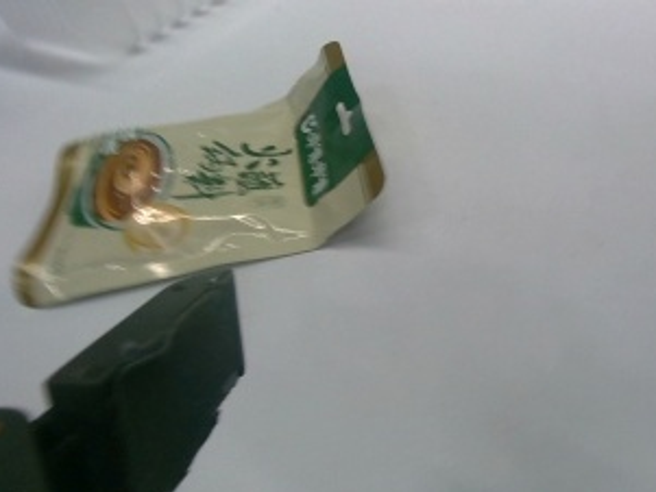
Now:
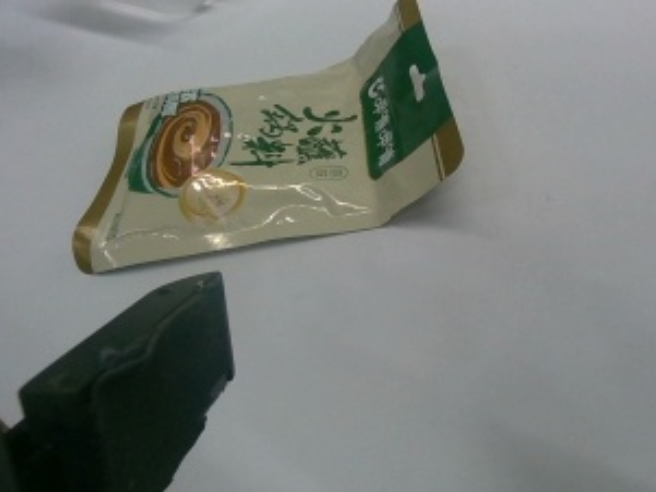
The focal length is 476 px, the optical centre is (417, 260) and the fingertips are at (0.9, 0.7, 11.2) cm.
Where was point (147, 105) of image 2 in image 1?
[87, 145]
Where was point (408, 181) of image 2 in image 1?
[340, 207]
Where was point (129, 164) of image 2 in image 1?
[70, 201]
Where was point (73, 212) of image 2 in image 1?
[9, 250]
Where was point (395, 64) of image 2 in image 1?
[324, 102]
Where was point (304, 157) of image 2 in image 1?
[243, 189]
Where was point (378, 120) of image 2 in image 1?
[311, 153]
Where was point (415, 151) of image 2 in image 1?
[344, 180]
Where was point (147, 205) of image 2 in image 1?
[91, 239]
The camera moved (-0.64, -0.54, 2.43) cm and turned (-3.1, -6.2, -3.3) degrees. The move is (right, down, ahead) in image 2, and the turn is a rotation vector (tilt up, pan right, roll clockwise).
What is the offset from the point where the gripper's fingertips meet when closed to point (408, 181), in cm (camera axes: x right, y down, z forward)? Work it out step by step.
Match in image 1: (340, 207)
Lens distortion: small, but there's too little parallax to triangulate reliably
Depth by eye: about 19.6 cm
Right of the camera = (x - centre x) * depth / focal length = (408 - 417) * 19.6 / 476 = -0.4 cm
Down from the camera = (y - centre y) * depth / focal length = (181 - 260) * 19.6 / 476 = -3.3 cm
Offset = (right, down, depth) - fingertips = (-0.4, -3.3, 19.6) - (0.9, 0.7, 11.2) = (-1.3, -4.0, 8.4) cm
Would closing now pinch that exact spot? no
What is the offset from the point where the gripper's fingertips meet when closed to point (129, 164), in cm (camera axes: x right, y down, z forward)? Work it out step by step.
Match in image 1: (70, 201)
Lens distortion: small, but there's too little parallax to triangulate reliably
Depth by eye: about 23.1 cm
Right of the camera = (x - centre x) * depth / focal length = (129 - 417) * 23.1 / 476 = -14.0 cm
Down from the camera = (y - centre y) * depth / focal length = (164 - 260) * 23.1 / 476 = -4.7 cm
Offset = (right, down, depth) - fingertips = (-14.0, -4.7, 23.1) - (0.9, 0.7, 11.2) = (-14.9, -5.4, 11.9) cm
Would closing now pinch that exact spot? no
